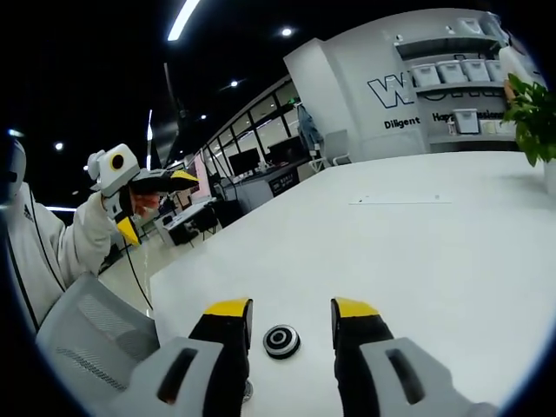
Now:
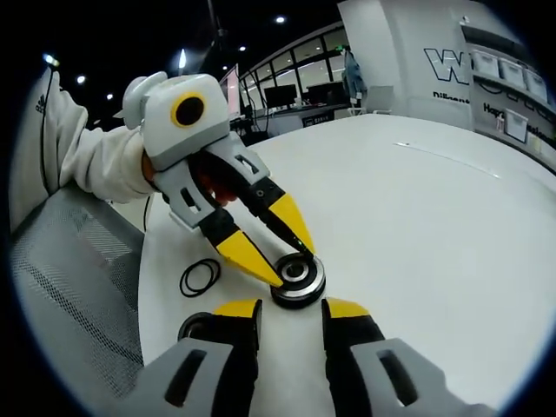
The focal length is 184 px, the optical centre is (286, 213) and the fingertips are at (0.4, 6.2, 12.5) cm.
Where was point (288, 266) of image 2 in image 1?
[274, 334]
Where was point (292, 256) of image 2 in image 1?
[275, 328]
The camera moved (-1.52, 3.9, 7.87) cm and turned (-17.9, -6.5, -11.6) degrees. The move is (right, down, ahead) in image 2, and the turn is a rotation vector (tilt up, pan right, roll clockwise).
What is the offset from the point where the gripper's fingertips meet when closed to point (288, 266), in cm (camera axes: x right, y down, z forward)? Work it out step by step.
Match in image 1: (274, 334)
Lens distortion: too large to triangulate
Estimated depth ~ 13.2 cm
Right of the camera = (x - centre x) * depth / focal length = (288 - 286) * 13.2 / 184 = 0.1 cm
Down from the camera = (y - centre y) * depth / focal length = (266 - 213) * 13.2 / 184 = 3.8 cm
Offset = (right, down, depth) - fingertips = (0.1, 3.8, 13.2) - (0.4, 6.2, 12.5) = (-0.3, -2.4, 0.7) cm
Between the fingers? no
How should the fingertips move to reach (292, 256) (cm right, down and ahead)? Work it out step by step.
Match in image 1: (275, 328)
Lens distortion: too large to triangulate
Estimated depth ~ 13.8 cm
Right of the camera = (x - centre x) * depth / focal length = (292 - 286) * 13.8 / 184 = 0.5 cm
Down from the camera = (y - centre y) * depth / focal length = (256 - 213) * 13.8 / 184 = 3.2 cm
Offset = (right, down, depth) - fingertips = (0.5, 3.2, 13.8) - (0.4, 6.2, 12.5) = (0.1, -3.0, 1.3) cm
Between the fingers? no
